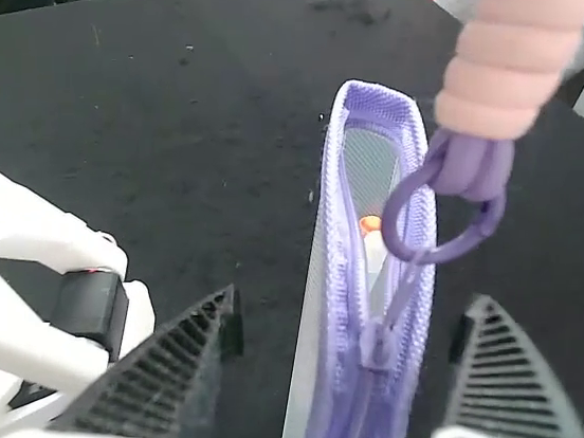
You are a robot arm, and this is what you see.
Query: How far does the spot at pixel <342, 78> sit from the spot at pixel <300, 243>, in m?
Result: approx. 0.203 m
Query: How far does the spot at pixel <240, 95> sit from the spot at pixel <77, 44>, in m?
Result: approx. 0.176 m
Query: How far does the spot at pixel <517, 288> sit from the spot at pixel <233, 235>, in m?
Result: approx. 0.216 m
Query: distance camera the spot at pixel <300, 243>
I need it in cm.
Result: approx. 36.7 cm
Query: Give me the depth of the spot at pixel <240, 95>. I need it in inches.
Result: approx. 17.9 in
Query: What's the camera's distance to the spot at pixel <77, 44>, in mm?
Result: approx. 475 mm
